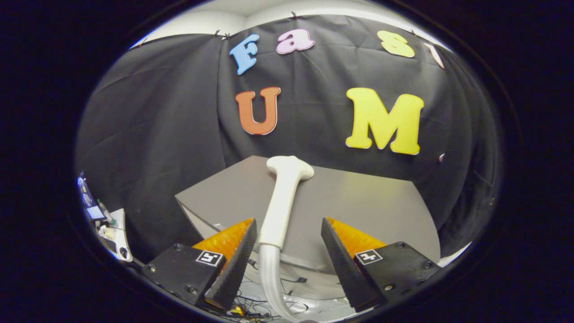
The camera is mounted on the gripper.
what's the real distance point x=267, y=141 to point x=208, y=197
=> around 57.1 cm
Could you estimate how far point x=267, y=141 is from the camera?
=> around 77.1 cm
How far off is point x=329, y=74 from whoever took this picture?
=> around 51.2 cm
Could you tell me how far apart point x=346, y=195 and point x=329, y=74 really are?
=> around 59.3 cm
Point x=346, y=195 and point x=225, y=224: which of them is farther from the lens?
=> point x=346, y=195
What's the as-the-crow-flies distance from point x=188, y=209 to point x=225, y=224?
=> around 9.8 cm
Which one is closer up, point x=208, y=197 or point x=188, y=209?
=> point x=188, y=209
